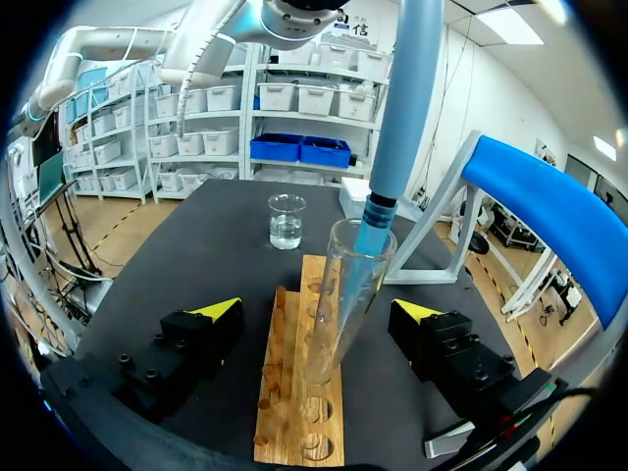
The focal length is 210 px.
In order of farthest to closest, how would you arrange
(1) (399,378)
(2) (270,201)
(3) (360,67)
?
1. (3) (360,67)
2. (2) (270,201)
3. (1) (399,378)

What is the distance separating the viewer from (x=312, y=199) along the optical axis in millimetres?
561

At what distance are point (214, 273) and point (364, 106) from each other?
1.605m

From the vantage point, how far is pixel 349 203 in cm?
47.0

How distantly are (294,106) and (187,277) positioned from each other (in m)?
1.663

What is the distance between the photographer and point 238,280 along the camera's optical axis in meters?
0.296

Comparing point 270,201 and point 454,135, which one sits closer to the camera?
point 270,201

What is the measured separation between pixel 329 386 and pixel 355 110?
5.600ft

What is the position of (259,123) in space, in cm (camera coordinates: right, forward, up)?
(-60.5, 187.8, 109.3)

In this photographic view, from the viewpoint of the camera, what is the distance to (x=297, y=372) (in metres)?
0.125

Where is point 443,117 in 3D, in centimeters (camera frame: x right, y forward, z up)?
(148.0, 186.7, 132.9)

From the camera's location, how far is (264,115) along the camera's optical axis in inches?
57.72

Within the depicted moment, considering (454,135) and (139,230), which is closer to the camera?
(139,230)

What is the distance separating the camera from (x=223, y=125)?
6.242 ft

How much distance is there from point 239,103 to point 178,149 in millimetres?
836

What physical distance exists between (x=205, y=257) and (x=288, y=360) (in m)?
0.231

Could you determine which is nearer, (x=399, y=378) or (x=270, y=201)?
(x=399, y=378)

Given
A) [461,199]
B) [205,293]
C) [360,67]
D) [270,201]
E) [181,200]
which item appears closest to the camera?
[205,293]

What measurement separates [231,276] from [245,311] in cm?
7.3

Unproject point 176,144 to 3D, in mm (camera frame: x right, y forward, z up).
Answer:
(-1481, 1654, 880)

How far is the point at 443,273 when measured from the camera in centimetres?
34.0

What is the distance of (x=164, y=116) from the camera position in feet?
4.634

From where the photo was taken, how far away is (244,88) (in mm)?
1336
